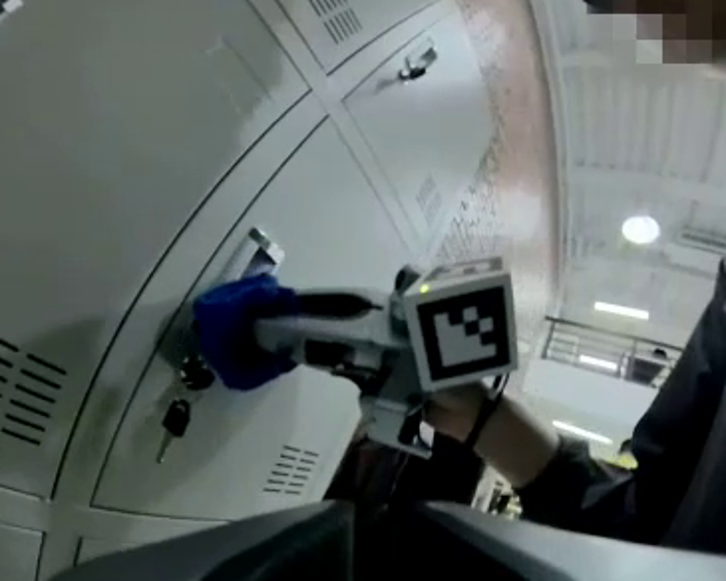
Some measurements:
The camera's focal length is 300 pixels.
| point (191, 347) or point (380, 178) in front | point (191, 347) |
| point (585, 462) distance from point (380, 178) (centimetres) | 37.4 |
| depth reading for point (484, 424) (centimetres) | 19.6 |
